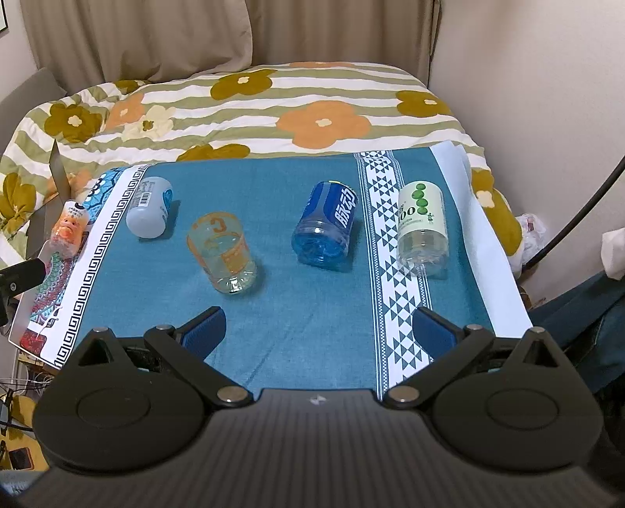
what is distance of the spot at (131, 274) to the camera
about 346 millimetres
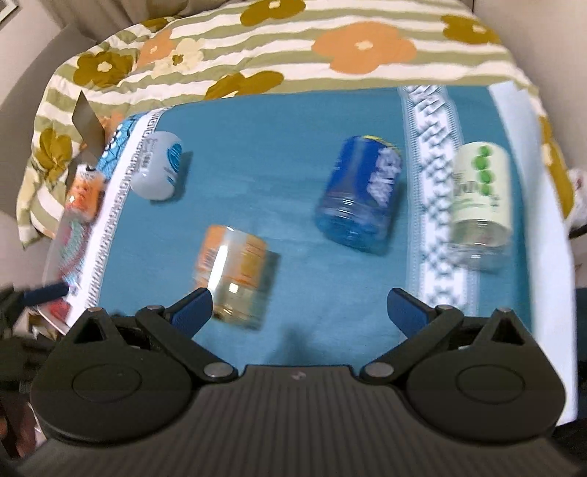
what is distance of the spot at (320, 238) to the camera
about 272 millimetres
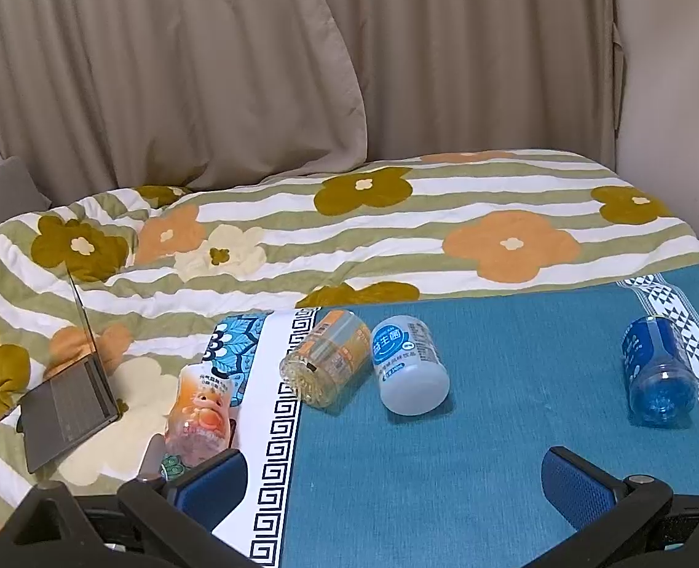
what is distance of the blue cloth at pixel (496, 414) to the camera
about 382 millimetres
